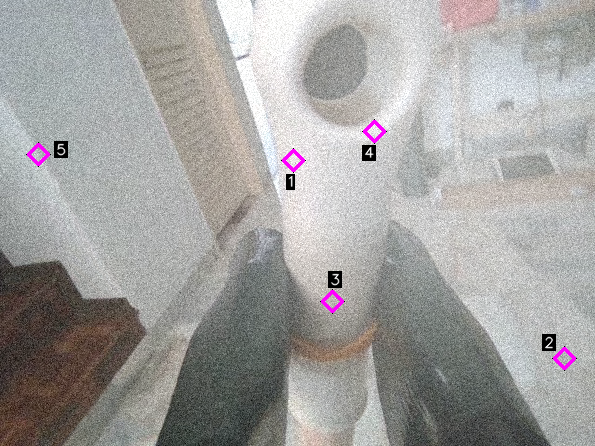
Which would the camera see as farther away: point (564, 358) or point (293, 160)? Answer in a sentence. Point (564, 358) sits farther back.
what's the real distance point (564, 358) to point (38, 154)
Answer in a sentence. I get 54.7 inches.
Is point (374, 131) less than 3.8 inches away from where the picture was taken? Yep.
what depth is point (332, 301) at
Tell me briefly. Close to 3.0 inches.
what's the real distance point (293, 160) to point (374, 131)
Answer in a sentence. My estimate is 0.5 inches.
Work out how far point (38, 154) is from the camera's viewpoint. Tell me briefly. 37.5 inches, roughly.
